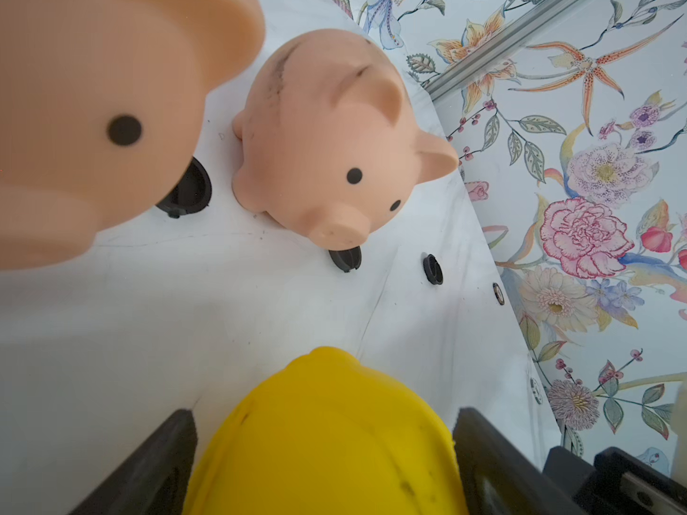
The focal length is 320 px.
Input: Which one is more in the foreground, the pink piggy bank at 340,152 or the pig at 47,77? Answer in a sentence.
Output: Checking the pink piggy bank at 340,152 against the pig at 47,77, the one with less depth is the pig.
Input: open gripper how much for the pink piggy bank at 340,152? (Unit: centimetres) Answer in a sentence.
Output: The real-world width of the pink piggy bank at 340,152 is close to 10.6 cm.
